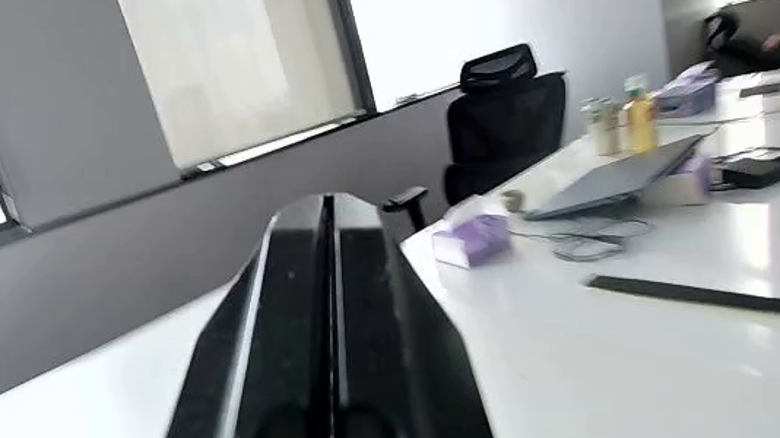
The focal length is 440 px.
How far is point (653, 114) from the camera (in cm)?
107.7
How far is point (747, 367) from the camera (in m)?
0.425
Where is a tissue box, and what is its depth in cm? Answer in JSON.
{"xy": [472, 243], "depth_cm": 79.0}
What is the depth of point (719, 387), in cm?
41.3
